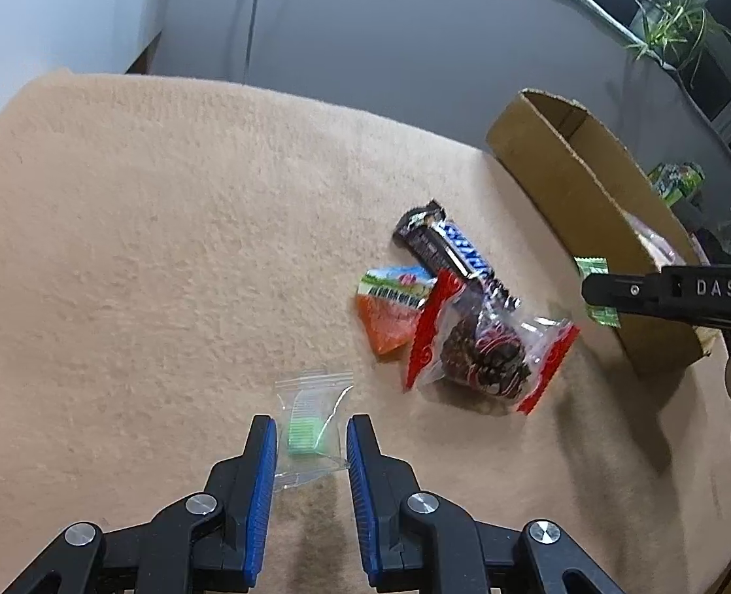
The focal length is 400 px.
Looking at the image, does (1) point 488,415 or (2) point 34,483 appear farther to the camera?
(1) point 488,415

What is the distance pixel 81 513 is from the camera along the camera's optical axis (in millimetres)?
101

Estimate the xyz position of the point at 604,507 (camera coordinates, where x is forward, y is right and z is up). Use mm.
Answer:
(190, 152, -123)

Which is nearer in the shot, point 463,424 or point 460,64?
point 463,424

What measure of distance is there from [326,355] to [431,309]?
0.161 ft

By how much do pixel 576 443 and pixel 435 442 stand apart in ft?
0.34

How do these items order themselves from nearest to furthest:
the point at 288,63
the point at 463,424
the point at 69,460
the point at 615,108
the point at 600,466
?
the point at 69,460
the point at 463,424
the point at 600,466
the point at 288,63
the point at 615,108

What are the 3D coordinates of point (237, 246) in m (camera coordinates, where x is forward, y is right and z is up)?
(0.184, -0.061, 0.025)

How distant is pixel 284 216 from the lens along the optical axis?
204 mm

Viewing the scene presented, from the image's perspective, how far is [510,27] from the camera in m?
0.55

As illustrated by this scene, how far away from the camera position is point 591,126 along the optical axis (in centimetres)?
37.7

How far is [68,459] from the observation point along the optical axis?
4.26 inches

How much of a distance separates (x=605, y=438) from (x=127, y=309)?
0.28m

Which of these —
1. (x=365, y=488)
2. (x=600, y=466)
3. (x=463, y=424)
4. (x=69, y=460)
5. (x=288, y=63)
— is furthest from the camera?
(x=288, y=63)

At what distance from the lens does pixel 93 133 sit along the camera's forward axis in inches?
7.31

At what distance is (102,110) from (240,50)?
18.98 inches

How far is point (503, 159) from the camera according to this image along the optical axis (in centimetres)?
32.5

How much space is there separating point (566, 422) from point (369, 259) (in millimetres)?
150

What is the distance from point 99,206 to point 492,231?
0.792 feet

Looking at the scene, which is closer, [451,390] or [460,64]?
[451,390]

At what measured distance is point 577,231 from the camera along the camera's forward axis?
282 millimetres

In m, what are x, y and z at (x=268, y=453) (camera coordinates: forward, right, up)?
(0.097, -0.025, -0.041)

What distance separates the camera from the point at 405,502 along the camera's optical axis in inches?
3.05
